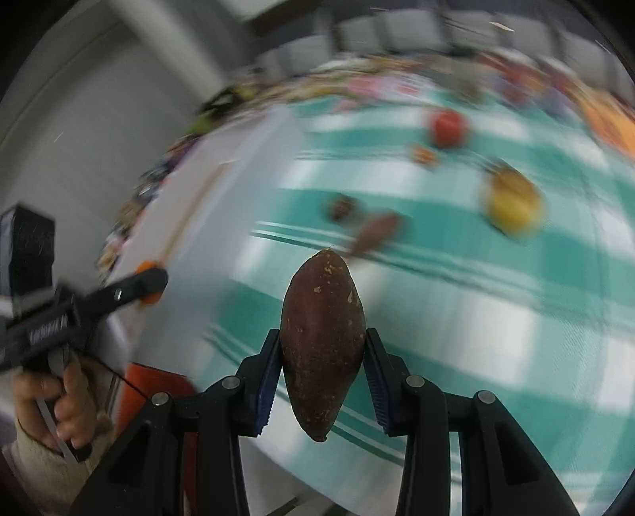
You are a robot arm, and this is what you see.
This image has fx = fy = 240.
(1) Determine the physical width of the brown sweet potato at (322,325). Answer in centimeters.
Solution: 3.5 centimeters
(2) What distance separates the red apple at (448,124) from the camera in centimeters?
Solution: 25.4 centimeters
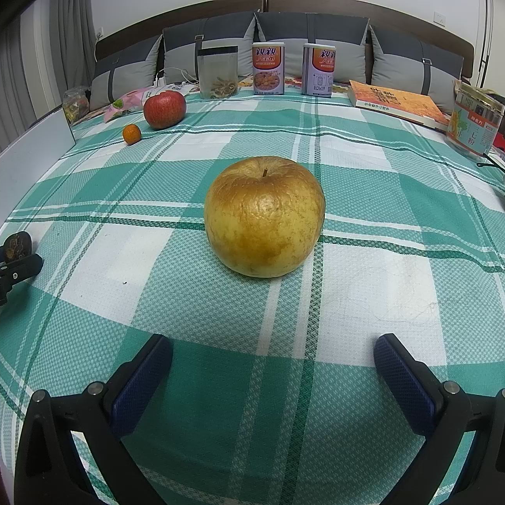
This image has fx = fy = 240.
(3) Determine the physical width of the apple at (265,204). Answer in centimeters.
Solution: 5.9 centimeters
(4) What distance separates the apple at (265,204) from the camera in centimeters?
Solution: 10.0 centimeters
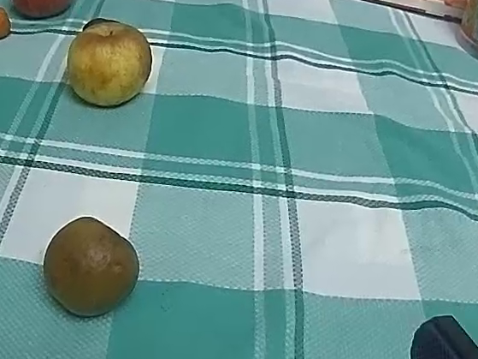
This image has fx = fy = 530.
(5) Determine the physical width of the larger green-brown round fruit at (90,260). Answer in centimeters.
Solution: 4.6 centimeters
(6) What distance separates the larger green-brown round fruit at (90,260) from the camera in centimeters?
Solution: 24.7 centimeters
